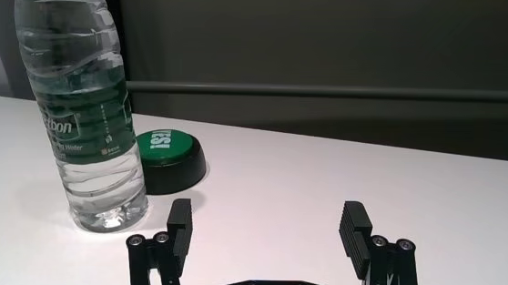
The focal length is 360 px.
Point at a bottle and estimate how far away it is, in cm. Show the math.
Position in the image: (66, 29)
Edges: (36, 95), (123, 73)
Apparent size = sqrt((123 - 36)**2 + (95 - 73)**2) = 90 px
Actual size ~ 5.8 cm
Distance from the camera = focal length * actual size / apparent size = 360 * 5.8 / 90 = 23.2 cm
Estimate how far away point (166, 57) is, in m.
0.910
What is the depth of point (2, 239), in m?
0.290
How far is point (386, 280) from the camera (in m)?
0.127
